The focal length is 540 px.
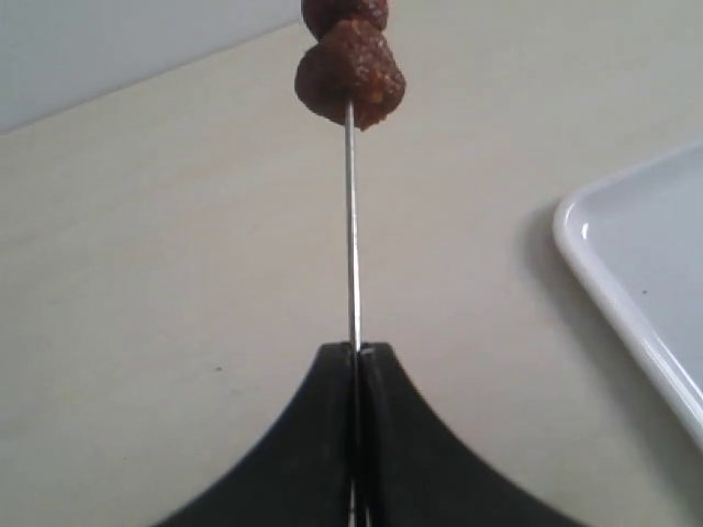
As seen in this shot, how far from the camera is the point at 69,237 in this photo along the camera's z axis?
32.6 centimetres

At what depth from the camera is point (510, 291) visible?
0.897 ft

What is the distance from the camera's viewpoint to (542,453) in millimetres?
234

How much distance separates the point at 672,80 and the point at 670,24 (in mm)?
51

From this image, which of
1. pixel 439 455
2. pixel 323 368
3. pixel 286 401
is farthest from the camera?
pixel 286 401

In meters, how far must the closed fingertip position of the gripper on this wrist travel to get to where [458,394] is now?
0.146

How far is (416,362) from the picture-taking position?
26.1cm

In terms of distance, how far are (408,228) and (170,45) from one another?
21.7 centimetres

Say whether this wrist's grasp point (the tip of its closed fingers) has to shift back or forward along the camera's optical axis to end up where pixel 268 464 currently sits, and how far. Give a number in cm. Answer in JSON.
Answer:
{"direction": "back", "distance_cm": 4.8}

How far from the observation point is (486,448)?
23.8 cm

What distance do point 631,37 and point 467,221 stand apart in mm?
176

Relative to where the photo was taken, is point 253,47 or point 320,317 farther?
point 253,47

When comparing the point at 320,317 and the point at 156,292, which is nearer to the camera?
the point at 320,317

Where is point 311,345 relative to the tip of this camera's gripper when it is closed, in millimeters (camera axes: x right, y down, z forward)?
(-21, 22, 152)

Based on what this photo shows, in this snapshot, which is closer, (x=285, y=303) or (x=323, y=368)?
(x=323, y=368)

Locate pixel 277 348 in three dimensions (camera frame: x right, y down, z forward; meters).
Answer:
(-0.036, 0.055, 0.274)

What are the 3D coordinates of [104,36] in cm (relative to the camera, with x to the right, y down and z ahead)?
(-15.8, -13.1, 35.4)

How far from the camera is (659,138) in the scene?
0.309 m

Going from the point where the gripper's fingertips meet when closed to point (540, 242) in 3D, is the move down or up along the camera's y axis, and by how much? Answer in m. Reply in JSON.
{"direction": "up", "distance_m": 0.030}

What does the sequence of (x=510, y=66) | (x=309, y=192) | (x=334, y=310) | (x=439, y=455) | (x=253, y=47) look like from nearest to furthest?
(x=439, y=455)
(x=334, y=310)
(x=309, y=192)
(x=510, y=66)
(x=253, y=47)

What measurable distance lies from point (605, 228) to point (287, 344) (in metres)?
0.175

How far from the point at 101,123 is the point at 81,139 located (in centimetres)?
1.7

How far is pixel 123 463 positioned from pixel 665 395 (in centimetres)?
24.4

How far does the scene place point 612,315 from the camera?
253mm

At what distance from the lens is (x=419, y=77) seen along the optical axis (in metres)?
0.357

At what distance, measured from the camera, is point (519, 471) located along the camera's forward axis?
0.232m

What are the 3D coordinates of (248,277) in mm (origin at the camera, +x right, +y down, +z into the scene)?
(-55, 21, 297)
